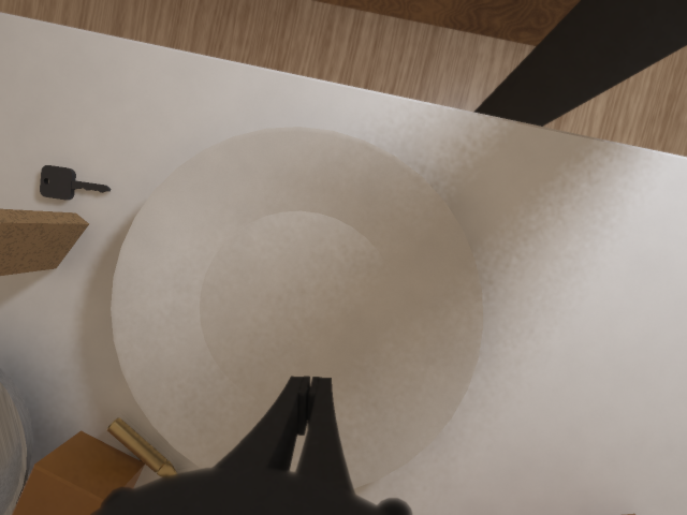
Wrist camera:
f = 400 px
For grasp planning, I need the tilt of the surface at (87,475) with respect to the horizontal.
90°
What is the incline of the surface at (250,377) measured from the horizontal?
0°
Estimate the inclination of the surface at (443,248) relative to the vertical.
67°
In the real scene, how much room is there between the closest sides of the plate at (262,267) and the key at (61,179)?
0.039 m
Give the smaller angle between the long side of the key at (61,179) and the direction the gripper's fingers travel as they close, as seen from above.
6°
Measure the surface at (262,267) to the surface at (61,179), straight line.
0.148 m
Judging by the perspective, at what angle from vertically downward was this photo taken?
5°
